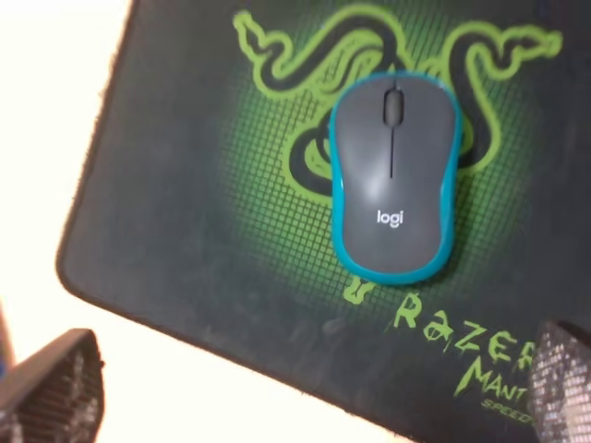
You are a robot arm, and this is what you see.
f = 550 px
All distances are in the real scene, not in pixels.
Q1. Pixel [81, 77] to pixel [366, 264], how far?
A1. about 18.5cm

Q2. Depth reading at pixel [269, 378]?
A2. about 29.7cm

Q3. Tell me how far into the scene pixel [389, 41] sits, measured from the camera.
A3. about 27.3cm

